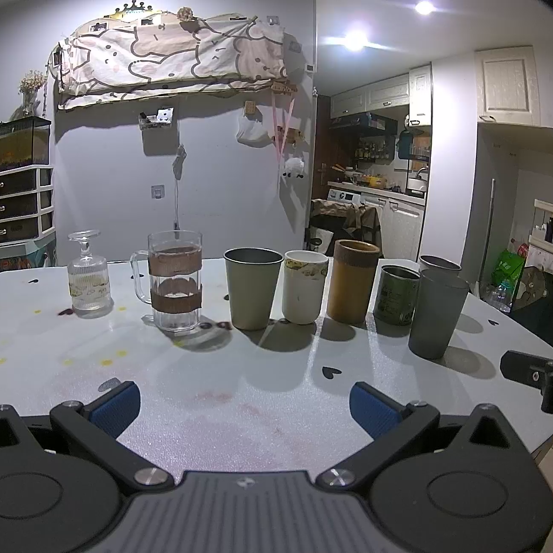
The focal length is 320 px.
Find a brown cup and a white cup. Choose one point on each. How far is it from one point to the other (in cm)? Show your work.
Brown cup: pixel (355, 260), depth ≈ 43.7 cm
White cup: pixel (305, 269), depth ≈ 42.4 cm
Difference in the image plane ≈ 8.0 cm
Depth difference = 43.7 - 42.4 = 1.3 cm
Straight-line distance = sqrt(difference in the image plane^2 + depth difference^2) = sqrt(8.0^2 + 1.3^2) = 8.1 cm
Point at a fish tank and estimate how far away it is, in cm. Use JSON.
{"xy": [19, 143], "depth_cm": 83.0}
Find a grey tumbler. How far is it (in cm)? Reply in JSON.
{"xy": [442, 292], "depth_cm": 34.7}
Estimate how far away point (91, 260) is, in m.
0.478
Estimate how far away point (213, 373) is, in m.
0.355
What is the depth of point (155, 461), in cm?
23.5
